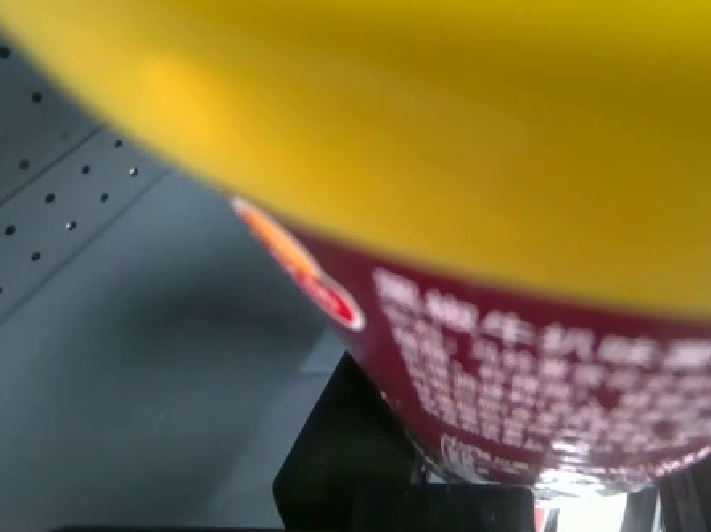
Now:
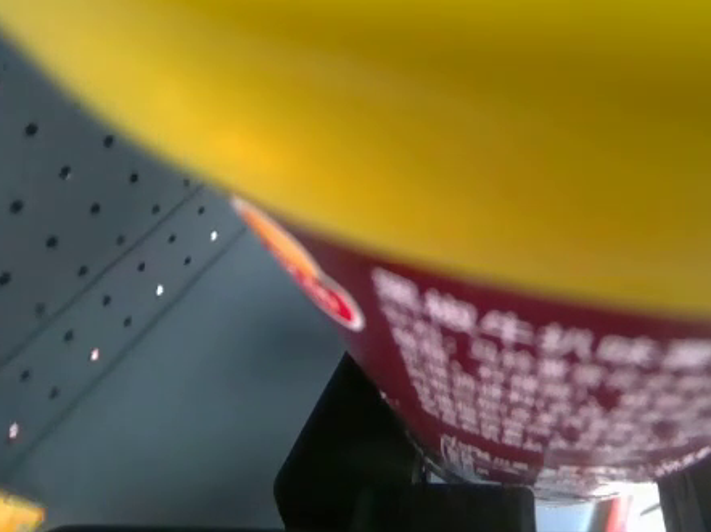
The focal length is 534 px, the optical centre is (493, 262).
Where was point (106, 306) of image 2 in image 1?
[10, 236]
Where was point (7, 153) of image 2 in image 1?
out of view
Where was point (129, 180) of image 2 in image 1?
[31, 99]
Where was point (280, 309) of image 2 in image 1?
[208, 249]
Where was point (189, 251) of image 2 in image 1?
[105, 187]
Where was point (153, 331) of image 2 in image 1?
[67, 269]
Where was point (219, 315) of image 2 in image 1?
[141, 254]
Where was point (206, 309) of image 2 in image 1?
[127, 248]
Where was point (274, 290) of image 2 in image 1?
[202, 230]
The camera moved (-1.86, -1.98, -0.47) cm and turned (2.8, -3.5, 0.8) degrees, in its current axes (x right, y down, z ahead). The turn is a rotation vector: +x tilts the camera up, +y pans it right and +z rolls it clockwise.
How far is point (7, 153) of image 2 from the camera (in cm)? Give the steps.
Same point in image 1: out of view, so can't triangulate
Depth ≈ 22.0 cm
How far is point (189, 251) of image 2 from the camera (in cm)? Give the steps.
Same point in image 1: (105, 187)
Lens distortion: small
Without the rotation = (105, 187) rotated by (-2.8, 3.5, -0.8) degrees = (154, 221)
Disparity in x = 154 - 189 = -35 px
Pixels from centre = 154 - 493 = -339 px
Depth = (focal length * move right - pixels from centre * move ahead) / disparity = (534 * (-1.86) - (-339) * (-0.47)) / (-35) = (-993.24 - 159.33) / (-35) = -1152.57 / (-35) = 32.9 cm
